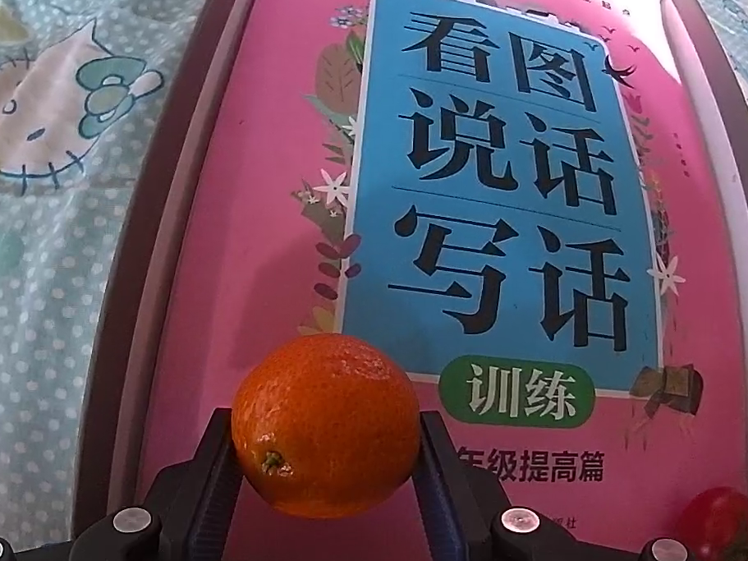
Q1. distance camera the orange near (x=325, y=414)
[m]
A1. About 0.093 m.

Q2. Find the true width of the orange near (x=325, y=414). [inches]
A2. About 1.5 in.

